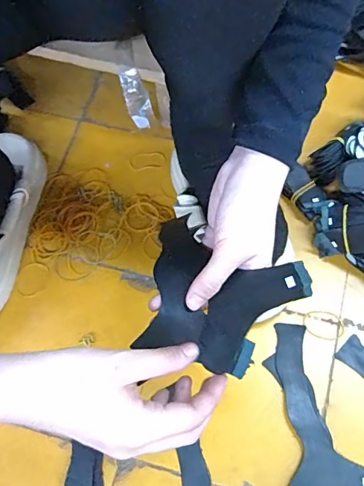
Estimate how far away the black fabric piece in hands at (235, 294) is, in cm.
34.9
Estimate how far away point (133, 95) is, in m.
0.533
